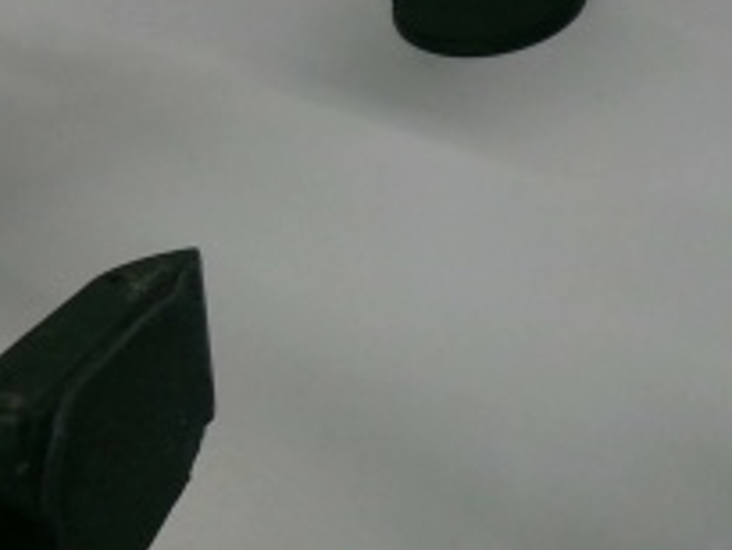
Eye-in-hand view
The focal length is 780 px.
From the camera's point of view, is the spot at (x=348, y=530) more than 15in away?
nope
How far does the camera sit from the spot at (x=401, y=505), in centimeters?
19.0
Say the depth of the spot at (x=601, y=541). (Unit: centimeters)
17.1
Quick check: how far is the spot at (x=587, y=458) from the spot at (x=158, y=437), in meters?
0.128
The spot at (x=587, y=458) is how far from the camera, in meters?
0.183
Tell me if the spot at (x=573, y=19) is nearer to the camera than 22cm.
nope
